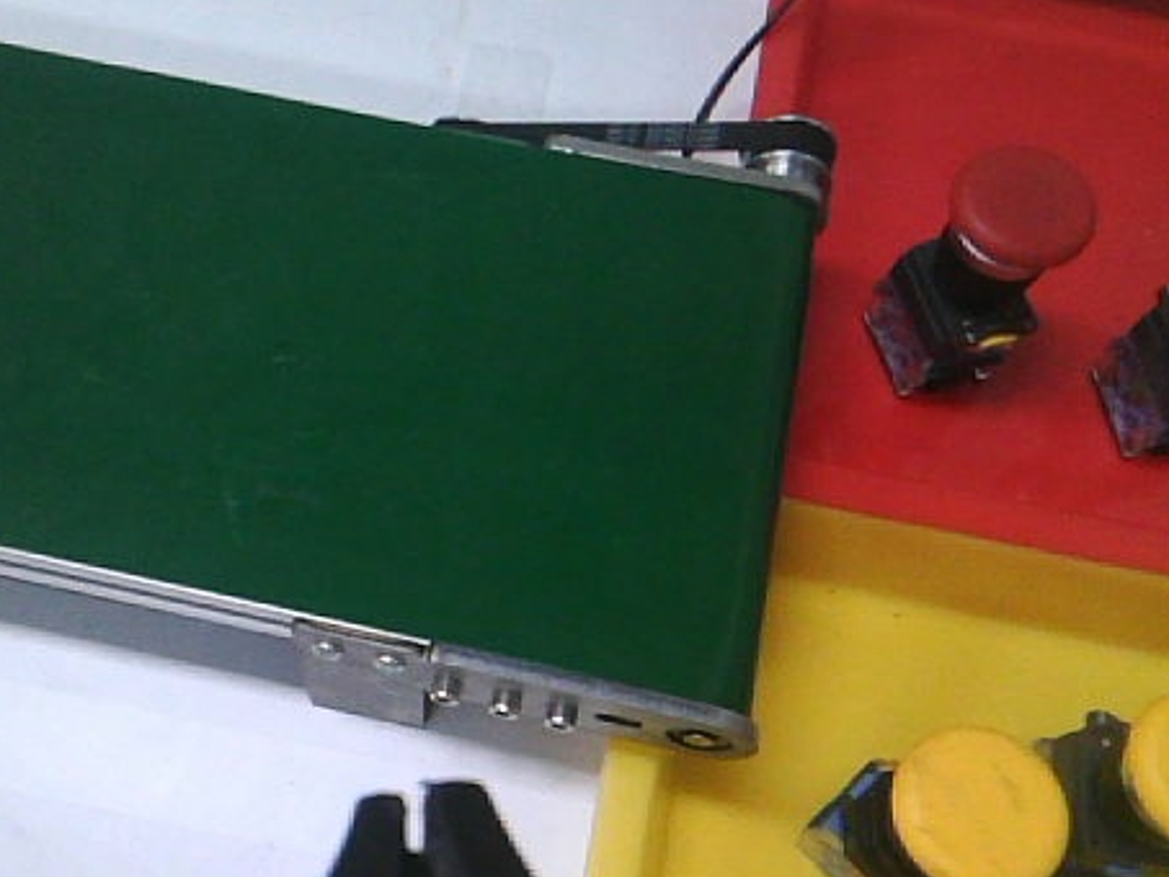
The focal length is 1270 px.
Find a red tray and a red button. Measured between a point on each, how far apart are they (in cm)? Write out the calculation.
Red tray: at (1103, 58), depth: about 45.5 cm
Red button: at (1023, 210), depth: about 33.9 cm
Difference in the image plane: about 11.9 cm
Depth difference = 45.5 - 33.9 = 11.6 cm
Straight-line distance = sqrt(difference in the image plane^2 + depth difference^2) = sqrt(11.9^2 + 11.6^2) = 16.6 cm
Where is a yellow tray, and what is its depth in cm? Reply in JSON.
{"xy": [909, 630], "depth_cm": 37.4}
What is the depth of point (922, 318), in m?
0.38
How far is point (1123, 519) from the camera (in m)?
0.39
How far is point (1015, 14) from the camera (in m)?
0.46
